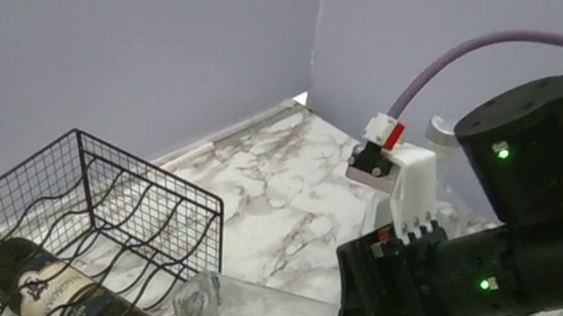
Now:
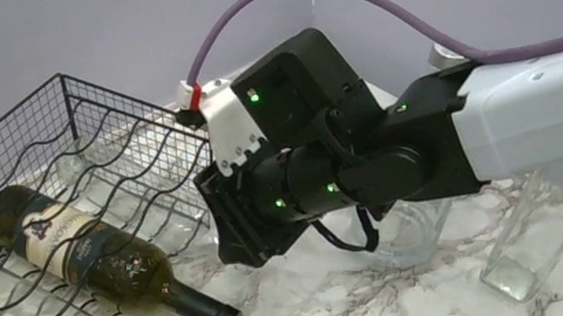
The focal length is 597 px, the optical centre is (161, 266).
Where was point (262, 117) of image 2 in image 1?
moved
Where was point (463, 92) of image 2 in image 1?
moved
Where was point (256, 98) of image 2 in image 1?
moved
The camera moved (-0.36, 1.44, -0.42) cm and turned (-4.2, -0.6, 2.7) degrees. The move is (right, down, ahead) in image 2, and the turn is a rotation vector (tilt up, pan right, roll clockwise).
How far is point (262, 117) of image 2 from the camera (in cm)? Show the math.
Same point in image 1: it moved, so can't triangulate
Estimated depth ≈ 41.1 cm
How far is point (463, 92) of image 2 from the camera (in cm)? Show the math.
Same point in image 1: it moved, so can't triangulate
Estimated depth ≈ 33.3 cm
